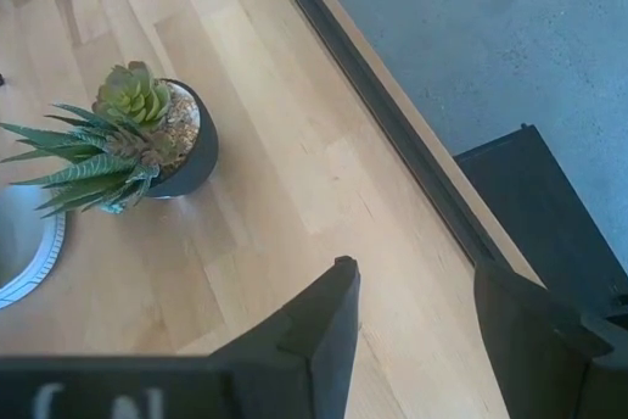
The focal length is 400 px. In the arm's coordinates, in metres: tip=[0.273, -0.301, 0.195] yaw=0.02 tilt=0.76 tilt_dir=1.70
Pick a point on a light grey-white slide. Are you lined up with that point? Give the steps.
Light grey-white slide: pixel (23, 236)
Where the gripper would land if lowered vertically: (413, 345)
Offset right in the picture ≈ -0.359 m
Offset up in the picture ≈ 0.096 m
Picture right, in the arm's axes = (cos(yaw), sin(yaw)) = (cos(0.02), sin(0.02)) = (1.000, 0.020)
Picture up, in the arm's axes = (-sin(yaw), cos(yaw)) = (-0.020, 1.000)
Move = offset right × picture right + offset up × picture up = -0.359 × (1.000, 0.020) + 0.096 × (-0.020, 1.000) = (-0.361, 0.089) m
Goal = tip + move = (0.273, -0.301) + (-0.361, 0.089) = (-0.088, -0.212) m
Length of the move = √((-0.361)² + 0.089²) = 0.372 m
Lined up (within 0.02 m)? 0.372 ≥ 0.02, so no
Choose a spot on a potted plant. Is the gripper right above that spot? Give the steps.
Potted plant: pixel (136, 145)
Where the gripper would land if lowered vertically: (413, 345)
Offset right in the picture ≈ -0.189 m
Offset up in the picture ≈ 0.127 m
Picture right, in the arm's axes = (cos(yaw), sin(yaw)) = (cos(0.02), sin(0.02)) = (1.000, 0.020)
Picture up, in the arm's axes = (-sin(yaw), cos(yaw)) = (-0.020, 1.000)
Move = offset right × picture right + offset up × picture up = -0.189 × (1.000, 0.020) + 0.127 × (-0.020, 1.000) = (-0.192, 0.123) m
Goal = tip + move = (0.273, -0.301) + (-0.192, 0.123) = (0.081, -0.178) m
Length of the move = √((-0.192)² + 0.123²) = 0.228 m
Lined up (within 0.02 m)? 0.228 ≥ 0.02, so no
